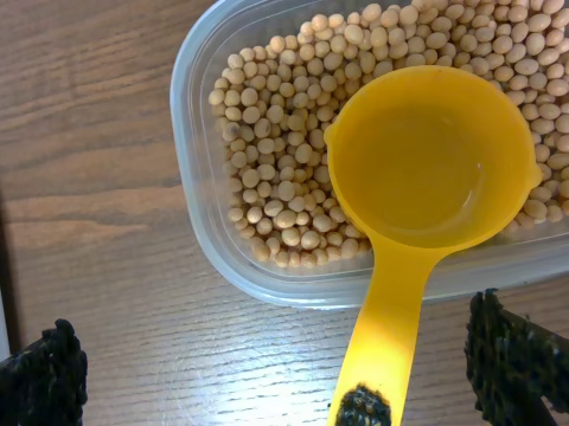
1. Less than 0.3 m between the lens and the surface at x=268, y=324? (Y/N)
Y.
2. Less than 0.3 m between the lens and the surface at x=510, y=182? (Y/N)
Y.
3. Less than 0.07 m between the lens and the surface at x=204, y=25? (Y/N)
N.
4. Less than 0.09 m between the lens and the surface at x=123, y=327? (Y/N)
N.
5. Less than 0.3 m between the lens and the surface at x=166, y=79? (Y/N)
Y.
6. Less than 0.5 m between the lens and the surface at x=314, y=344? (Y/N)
Y.
